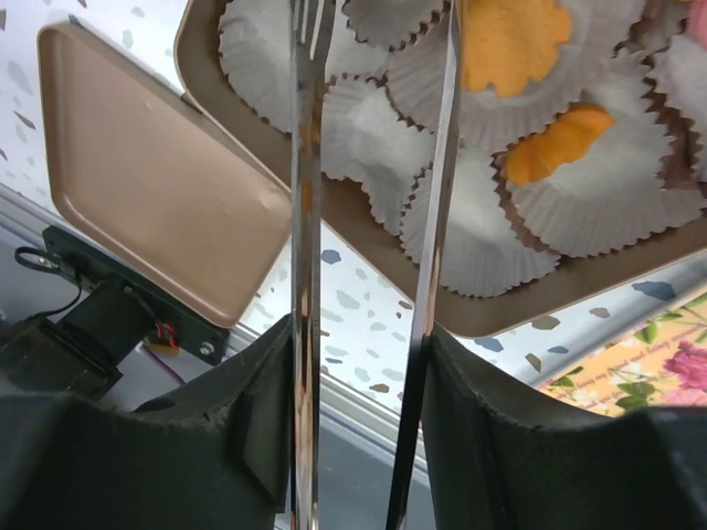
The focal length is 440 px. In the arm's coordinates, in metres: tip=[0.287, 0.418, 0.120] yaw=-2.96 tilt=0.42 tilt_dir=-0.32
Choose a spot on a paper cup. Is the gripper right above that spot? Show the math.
Paper cup: pixel (254, 27)
Going straight down, the gripper lands at: (419, 214)
Gap right in the image: about -0.076 m
Gap up in the image: about 0.075 m
Image right, in the arm's axes = (cos(yaw), sin(yaw)) = (cos(-2.96), sin(-2.96)) = (-0.984, -0.181)
Image up, in the arm's axes = (-sin(yaw), cos(yaw)) = (0.181, -0.984)
Move = gap right * image right + gap up * image up = -0.076 * (-0.984, -0.181) + 0.075 * (0.181, -0.984) = (0.088, -0.060) m
Goal = tip + move = (0.287, 0.418) + (0.088, -0.060) = (0.375, 0.358) m
Length of the move = sqrt(0.088^2 + (-0.060)^2) = 0.107 m
Lined up (within 0.02 m)? 0.107 >= 0.02, so no
